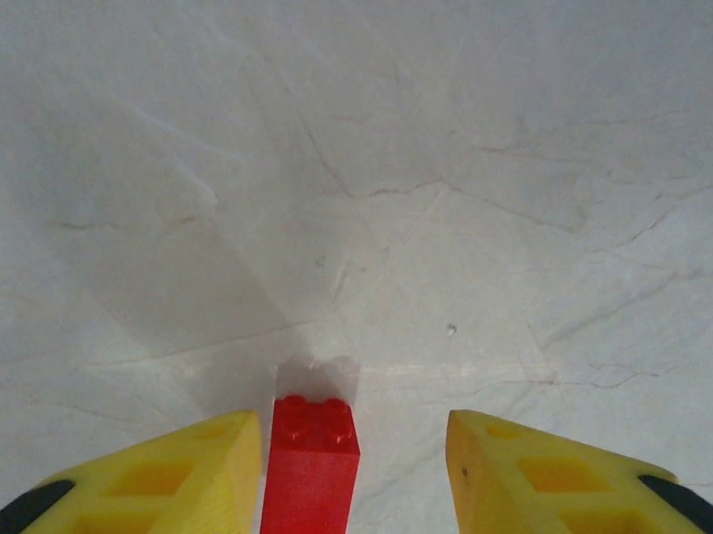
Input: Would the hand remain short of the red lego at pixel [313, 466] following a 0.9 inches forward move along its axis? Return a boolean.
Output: True
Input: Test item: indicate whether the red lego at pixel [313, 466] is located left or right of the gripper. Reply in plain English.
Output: left
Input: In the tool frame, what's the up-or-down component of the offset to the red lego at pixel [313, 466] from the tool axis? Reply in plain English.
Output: 2.2 inches down relative to the gripper axis.
